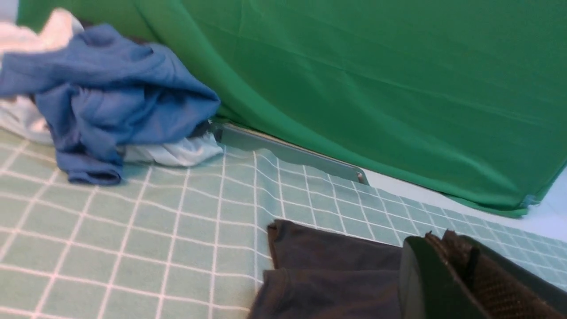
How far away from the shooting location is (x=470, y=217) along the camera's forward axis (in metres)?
0.784

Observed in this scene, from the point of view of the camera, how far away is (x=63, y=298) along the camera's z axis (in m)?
0.344

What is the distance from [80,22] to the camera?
0.597 m

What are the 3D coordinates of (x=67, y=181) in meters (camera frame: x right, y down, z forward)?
(-0.244, 0.019, 0.449)

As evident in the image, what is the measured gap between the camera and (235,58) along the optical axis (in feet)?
2.155

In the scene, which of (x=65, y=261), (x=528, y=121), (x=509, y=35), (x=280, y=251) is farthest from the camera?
(x=528, y=121)

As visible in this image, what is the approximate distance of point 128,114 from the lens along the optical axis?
0.473 metres

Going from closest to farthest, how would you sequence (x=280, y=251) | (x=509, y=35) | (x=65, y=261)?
(x=65, y=261), (x=280, y=251), (x=509, y=35)

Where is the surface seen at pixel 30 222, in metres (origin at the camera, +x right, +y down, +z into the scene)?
(-0.246, 0.056, 0.389)

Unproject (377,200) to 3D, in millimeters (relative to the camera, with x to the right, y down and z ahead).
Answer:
(159, 62, 693)

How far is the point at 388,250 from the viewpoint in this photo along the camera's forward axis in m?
0.576

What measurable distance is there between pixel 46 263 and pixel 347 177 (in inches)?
19.07

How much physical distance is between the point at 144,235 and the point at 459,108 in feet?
1.888

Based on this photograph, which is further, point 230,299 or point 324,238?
point 324,238

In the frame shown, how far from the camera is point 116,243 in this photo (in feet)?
1.345

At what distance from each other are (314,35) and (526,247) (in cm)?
57.6

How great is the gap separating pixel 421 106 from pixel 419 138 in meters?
0.066

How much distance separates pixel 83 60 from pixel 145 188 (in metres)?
0.164

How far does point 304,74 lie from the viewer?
2.212ft

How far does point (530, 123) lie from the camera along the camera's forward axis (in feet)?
2.453

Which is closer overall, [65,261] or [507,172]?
[65,261]

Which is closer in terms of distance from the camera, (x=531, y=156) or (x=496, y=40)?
(x=496, y=40)

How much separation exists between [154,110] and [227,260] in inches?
8.57
